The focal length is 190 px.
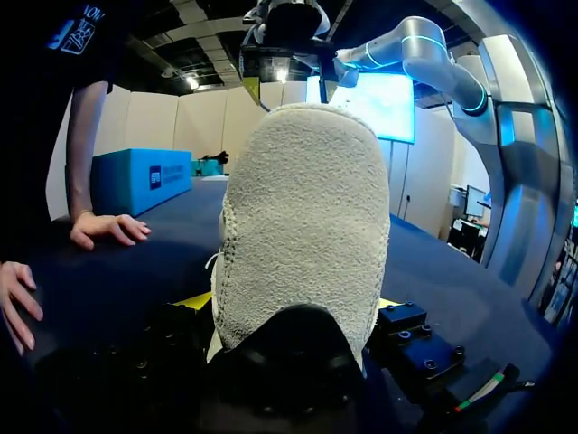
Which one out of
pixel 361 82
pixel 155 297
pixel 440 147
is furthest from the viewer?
pixel 440 147

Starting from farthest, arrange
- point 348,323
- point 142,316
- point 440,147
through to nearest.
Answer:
point 440,147 → point 142,316 → point 348,323

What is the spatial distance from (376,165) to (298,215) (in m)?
0.041

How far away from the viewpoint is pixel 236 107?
208.3 centimetres

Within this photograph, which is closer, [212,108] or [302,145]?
[302,145]

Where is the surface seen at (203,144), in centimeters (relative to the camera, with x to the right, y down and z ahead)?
(-113.7, -104.8, 226.6)

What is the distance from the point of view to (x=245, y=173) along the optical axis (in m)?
0.075

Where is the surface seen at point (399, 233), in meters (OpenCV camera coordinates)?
(0.227, 0.025, 0.339)

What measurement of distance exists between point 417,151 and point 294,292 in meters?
2.672

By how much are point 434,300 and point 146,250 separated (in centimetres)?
34.1

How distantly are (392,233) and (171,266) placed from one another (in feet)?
1.224

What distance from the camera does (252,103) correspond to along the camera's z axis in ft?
6.706

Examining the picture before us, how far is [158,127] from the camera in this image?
1.928m

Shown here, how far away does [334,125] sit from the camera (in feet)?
0.235

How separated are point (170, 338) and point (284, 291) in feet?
0.180

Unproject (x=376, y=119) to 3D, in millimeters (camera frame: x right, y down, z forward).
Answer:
(769, -882, 1359)

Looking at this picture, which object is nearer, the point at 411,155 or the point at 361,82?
the point at 361,82

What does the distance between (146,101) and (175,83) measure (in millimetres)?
3535

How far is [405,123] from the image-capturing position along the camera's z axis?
47.83 inches

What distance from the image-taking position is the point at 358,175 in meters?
0.073

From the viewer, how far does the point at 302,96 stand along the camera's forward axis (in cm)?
184.3

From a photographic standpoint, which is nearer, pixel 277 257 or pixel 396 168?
pixel 277 257

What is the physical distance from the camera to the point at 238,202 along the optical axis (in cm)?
7.6
